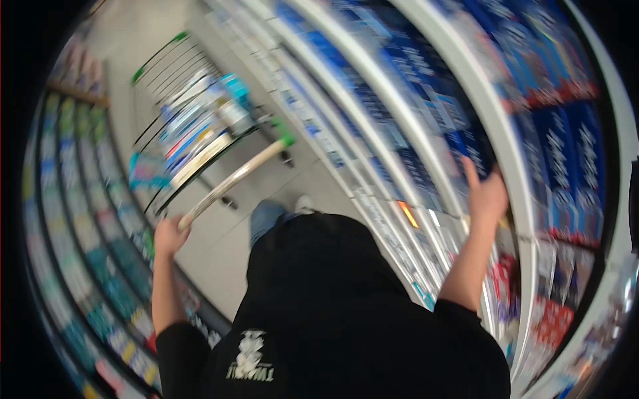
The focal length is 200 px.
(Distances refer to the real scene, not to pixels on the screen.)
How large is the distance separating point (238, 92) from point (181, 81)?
0.734 m

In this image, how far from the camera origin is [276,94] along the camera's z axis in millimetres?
1150

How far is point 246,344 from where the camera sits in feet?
0.634

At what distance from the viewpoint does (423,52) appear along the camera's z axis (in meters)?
0.254

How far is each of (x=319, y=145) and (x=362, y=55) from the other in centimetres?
83.1

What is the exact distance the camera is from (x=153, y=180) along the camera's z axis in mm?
467

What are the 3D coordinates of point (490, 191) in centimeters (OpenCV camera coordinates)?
(26.6, -2.6, 27.3)

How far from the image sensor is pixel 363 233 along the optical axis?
524mm

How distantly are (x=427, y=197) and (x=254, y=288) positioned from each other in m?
0.591

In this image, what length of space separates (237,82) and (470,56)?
0.560m

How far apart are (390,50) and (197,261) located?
161.4 centimetres

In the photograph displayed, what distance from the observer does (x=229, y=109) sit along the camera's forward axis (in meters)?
0.488

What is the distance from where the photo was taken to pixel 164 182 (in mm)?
481

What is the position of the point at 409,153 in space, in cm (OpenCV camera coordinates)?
(21.5, -15.2, 54.4)

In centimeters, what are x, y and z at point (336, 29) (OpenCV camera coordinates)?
(0.5, -40.7, 33.5)

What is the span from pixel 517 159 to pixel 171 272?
2.367ft

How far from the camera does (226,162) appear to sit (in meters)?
1.146

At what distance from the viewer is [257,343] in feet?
0.639
